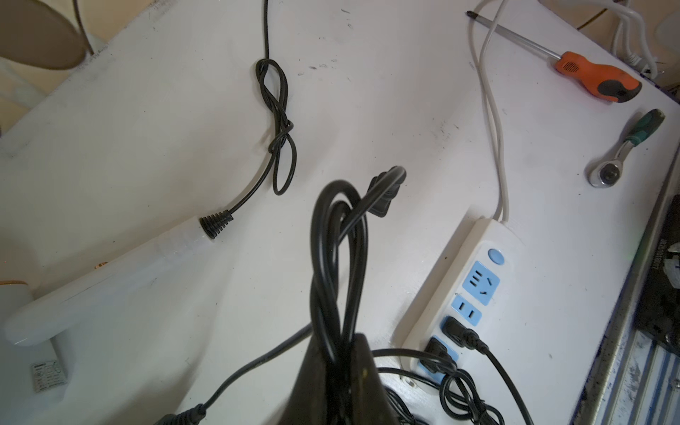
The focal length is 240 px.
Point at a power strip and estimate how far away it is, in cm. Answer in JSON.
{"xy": [480, 272], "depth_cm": 26.1}
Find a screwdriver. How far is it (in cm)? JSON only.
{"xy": [610, 84], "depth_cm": 32.9}
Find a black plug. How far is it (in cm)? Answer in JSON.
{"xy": [454, 329], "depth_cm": 23.7}
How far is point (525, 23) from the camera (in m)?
0.364
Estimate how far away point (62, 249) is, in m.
0.250
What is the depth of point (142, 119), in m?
0.282
